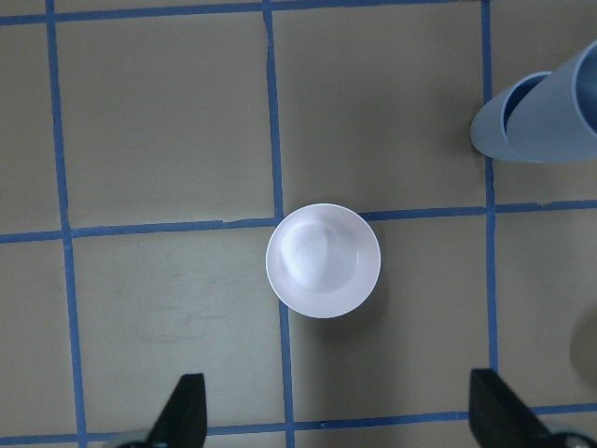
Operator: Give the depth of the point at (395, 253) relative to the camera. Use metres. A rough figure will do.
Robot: About 0.50 metres from the camera.
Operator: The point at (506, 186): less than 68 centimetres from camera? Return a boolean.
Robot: true
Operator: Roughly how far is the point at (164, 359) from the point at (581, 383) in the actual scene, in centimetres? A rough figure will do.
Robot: Just about 50 centimetres.
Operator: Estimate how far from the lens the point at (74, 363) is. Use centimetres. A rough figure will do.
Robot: The point at (74, 363) sits about 51 centimetres away.
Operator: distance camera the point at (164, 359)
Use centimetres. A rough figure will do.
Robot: Around 51 centimetres.
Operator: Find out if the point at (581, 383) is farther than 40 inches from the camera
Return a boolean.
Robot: false
